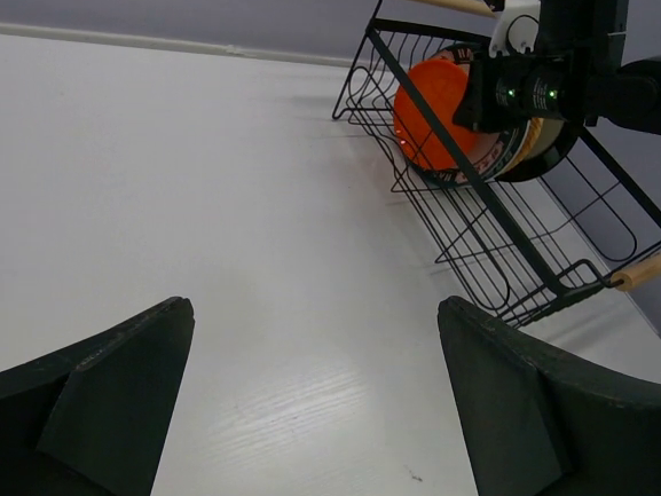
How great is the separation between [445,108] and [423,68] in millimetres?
63

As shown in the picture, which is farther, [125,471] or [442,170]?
[442,170]

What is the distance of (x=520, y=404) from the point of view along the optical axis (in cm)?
8.6

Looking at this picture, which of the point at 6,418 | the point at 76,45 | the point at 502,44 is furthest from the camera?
the point at 76,45

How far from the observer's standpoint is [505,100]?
48.5 cm

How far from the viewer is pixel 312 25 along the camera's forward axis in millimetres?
744

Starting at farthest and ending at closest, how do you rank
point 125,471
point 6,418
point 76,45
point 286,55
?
point 286,55 > point 76,45 > point 125,471 > point 6,418

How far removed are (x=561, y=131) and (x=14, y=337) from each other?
691mm

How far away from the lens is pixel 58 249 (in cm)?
40.5

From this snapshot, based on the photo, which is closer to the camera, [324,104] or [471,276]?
[471,276]

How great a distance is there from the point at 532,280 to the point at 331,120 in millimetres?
380

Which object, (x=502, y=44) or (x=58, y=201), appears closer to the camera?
(x=58, y=201)

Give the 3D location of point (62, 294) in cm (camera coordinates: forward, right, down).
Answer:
(38.4, -23.1, 4.1)

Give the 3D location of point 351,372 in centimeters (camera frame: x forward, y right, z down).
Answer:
(45.0, 2.1, 12.6)

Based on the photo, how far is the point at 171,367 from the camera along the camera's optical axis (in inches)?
5.06

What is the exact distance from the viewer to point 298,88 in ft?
2.29

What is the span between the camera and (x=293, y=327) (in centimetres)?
45.5

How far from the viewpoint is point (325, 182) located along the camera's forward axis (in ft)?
1.96

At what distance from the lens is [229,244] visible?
0.48 meters

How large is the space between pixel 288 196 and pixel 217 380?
0.25 metres

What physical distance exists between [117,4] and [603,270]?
0.84m

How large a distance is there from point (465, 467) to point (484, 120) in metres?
0.38

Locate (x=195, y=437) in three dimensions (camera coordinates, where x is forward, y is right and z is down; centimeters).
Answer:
(36.2, -11.0, 15.4)
